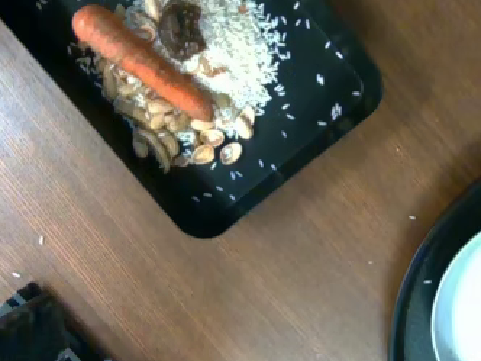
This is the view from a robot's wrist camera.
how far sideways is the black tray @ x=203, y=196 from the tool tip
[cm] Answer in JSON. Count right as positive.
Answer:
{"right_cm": -7.6}
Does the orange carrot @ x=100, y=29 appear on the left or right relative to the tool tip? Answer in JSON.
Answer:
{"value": "left"}
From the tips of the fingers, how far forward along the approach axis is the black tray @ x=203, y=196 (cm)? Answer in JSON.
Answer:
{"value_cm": 25.8}
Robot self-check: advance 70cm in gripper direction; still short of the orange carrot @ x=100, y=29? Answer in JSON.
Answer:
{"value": false}
